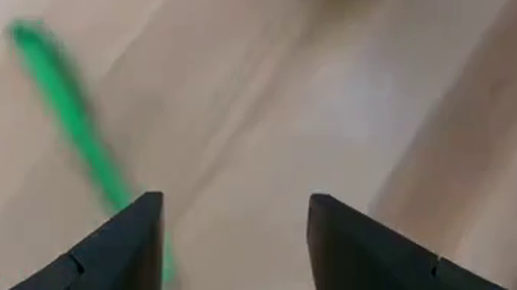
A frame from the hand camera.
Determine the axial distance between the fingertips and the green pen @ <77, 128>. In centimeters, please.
The approach depth from the fingertips to the green pen @ <77, 128> is about 11.9 centimeters.
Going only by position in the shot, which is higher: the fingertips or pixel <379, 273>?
In the shot, the fingertips appear higher than pixel <379, 273>.
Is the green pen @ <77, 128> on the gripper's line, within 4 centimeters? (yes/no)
No
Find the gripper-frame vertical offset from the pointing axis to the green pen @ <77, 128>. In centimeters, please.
The up/down offset of the green pen @ <77, 128> from the tool axis, in the gripper's frame, is 2.1 centimeters down.
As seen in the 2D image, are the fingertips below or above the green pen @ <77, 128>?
The fingertips appear below the green pen @ <77, 128> in the 2D image.
